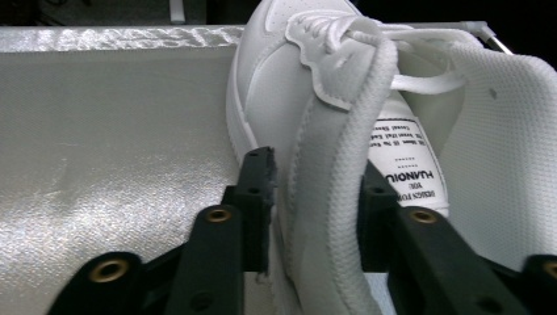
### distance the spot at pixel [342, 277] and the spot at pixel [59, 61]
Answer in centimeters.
21.5 cm

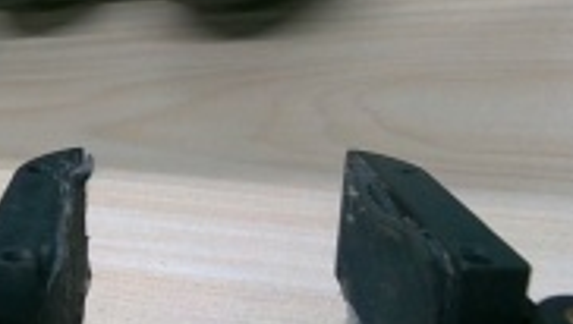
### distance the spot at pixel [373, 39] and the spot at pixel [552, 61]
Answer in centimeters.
5.4 cm

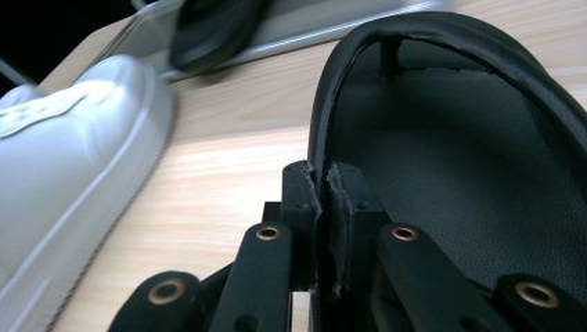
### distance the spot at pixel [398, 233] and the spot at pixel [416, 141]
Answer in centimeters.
9.7 cm

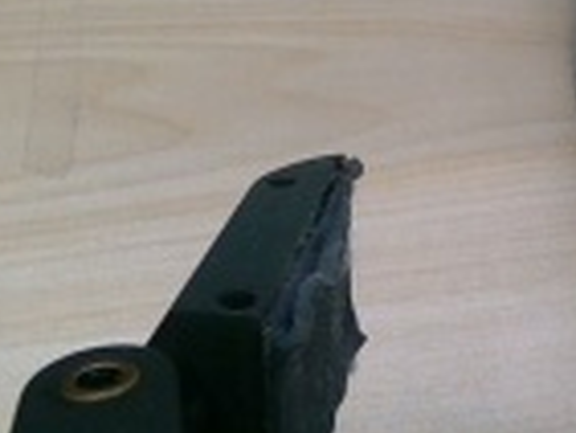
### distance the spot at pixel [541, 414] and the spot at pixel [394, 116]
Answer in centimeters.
7.5 cm

